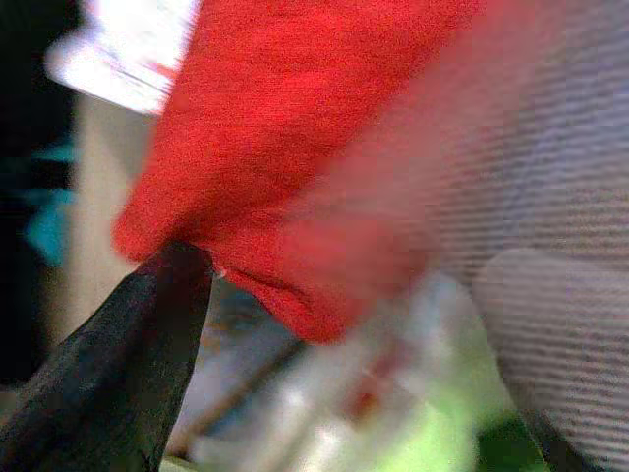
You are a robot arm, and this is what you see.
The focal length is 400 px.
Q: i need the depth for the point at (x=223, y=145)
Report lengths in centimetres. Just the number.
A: 7.5
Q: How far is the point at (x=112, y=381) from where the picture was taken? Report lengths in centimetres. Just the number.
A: 5.6
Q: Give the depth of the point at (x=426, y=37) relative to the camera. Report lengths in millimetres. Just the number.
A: 64
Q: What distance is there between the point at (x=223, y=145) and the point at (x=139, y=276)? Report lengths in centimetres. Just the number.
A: 2.9
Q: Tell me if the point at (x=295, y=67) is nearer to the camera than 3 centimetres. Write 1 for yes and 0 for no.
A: 0
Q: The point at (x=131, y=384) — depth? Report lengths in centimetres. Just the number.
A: 6.0
